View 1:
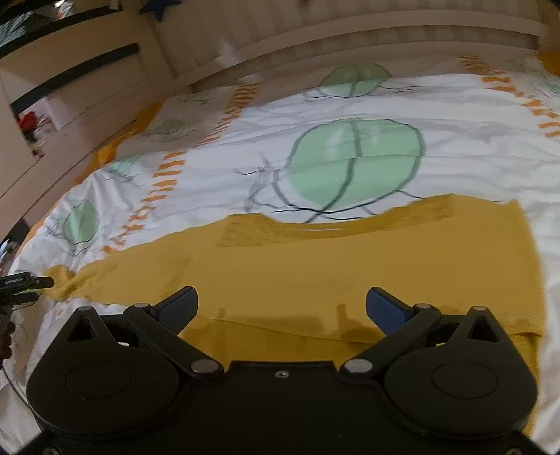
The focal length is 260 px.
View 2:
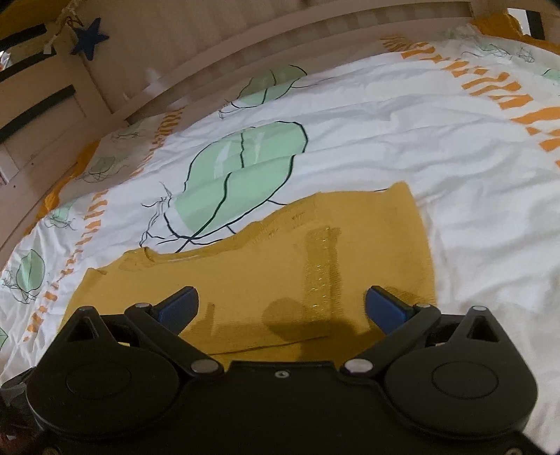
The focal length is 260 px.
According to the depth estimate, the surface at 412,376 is 1.9in from the camera.
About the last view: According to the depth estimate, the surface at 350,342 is 4.9in from the camera.
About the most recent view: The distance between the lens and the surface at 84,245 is 18.2in.
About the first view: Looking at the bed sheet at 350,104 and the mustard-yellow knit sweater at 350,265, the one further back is the bed sheet.
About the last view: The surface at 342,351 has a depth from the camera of 4.8in.
